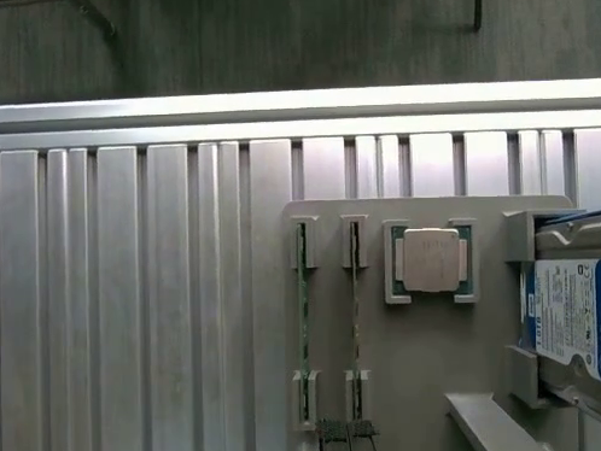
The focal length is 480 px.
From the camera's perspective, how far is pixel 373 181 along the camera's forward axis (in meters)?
0.35

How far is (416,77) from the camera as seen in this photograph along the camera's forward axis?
3.981ft

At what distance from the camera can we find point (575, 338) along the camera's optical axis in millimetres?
243

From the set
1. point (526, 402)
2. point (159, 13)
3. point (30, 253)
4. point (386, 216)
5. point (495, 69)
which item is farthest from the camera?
point (159, 13)

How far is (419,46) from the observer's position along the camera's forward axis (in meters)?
1.22

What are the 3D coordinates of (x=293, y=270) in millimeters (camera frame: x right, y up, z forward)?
(-5, -34, 350)

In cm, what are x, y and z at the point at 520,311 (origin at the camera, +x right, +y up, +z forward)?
(15.7, -6.1, 32.8)

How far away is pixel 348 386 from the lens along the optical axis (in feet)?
1.03

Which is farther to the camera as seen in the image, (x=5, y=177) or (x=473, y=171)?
(x=5, y=177)

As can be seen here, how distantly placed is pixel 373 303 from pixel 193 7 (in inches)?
46.55

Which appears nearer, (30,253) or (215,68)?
(30,253)

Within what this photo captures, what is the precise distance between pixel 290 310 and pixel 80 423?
0.18 m

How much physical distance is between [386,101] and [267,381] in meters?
0.23

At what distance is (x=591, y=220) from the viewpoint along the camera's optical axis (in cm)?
23.1

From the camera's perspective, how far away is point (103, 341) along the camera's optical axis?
36.3 cm

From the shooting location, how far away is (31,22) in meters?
1.32

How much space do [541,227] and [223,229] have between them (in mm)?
221

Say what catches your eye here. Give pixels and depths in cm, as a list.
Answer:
- ram (355, 316): 33.2 cm
- CPU chip (431, 261): 32.2 cm
- grey holder (421, 358): 33.1 cm
- hard drive (583, 322): 23.4 cm
